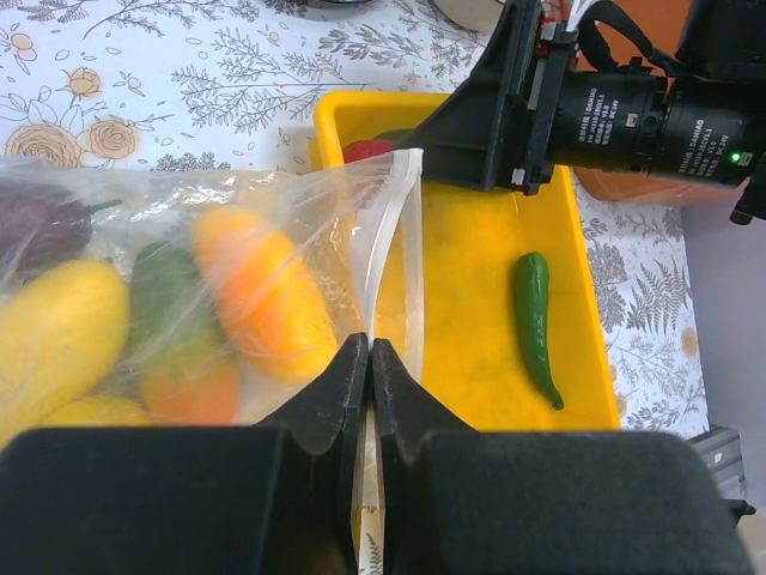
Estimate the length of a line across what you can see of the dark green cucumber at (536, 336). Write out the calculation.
Physical size ≈ 13.9 cm
Endpoints: (527, 254), (543, 394)
Apparent size = √((543 - 527)² + (394 - 254)²) = 141 px
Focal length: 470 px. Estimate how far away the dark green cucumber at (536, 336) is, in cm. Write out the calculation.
Depth = focal length · physical size / apparent size = 470 · 13.9 / 141 = 46.3 cm
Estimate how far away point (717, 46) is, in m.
0.220
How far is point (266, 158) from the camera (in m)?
0.360
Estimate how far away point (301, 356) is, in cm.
26.1
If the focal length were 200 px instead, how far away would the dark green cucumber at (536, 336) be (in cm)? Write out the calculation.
Depth = focal length · physical size / apparent size = 200 · 13.9 / 141 = 19.7 cm
